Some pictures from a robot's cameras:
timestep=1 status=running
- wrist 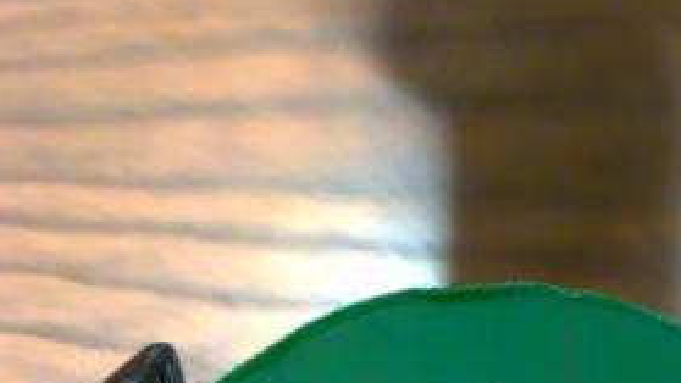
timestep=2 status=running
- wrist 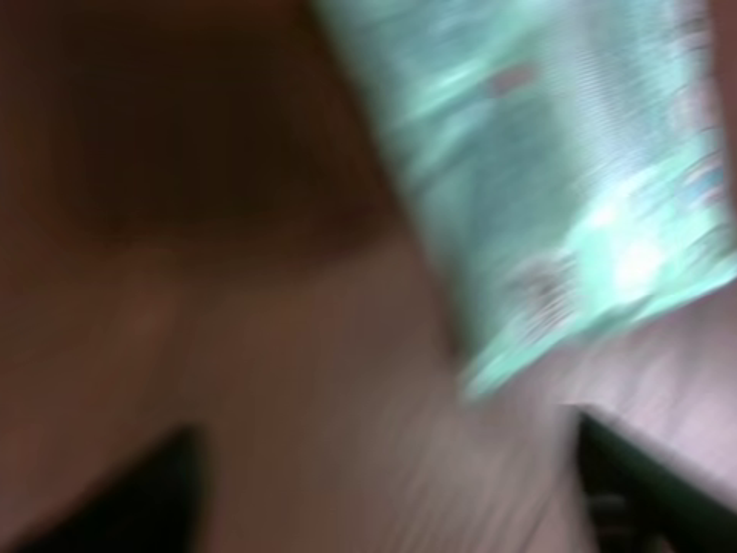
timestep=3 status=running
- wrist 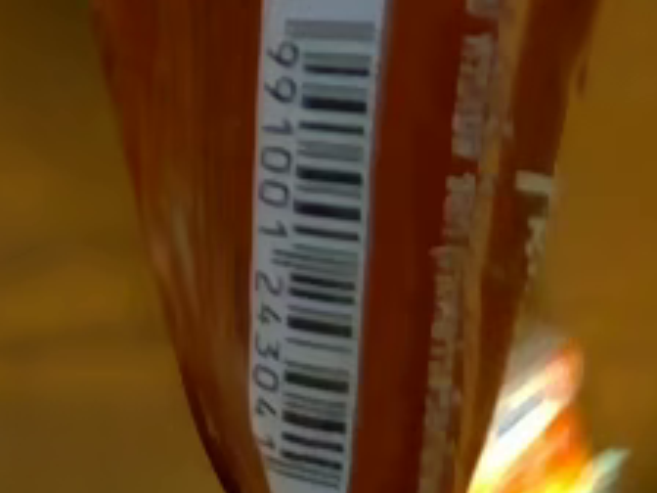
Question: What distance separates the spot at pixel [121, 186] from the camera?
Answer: 24.0 cm

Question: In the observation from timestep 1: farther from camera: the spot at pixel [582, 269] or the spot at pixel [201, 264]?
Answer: the spot at pixel [201, 264]

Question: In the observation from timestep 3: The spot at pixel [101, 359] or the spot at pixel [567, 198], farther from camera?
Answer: the spot at pixel [567, 198]

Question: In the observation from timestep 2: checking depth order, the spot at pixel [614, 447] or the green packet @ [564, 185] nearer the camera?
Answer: the spot at pixel [614, 447]

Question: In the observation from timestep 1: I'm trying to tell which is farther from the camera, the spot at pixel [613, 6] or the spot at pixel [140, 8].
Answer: the spot at pixel [140, 8]

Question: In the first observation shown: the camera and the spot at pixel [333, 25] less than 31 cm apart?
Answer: yes

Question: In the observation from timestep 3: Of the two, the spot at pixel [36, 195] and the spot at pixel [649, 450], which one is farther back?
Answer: the spot at pixel [649, 450]

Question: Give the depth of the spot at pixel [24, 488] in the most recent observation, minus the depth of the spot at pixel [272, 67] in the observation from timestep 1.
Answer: 8.6 cm

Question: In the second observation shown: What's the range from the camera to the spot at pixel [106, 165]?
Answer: 15.7 cm

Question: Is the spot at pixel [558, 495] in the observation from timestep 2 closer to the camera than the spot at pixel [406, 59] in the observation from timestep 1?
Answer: no

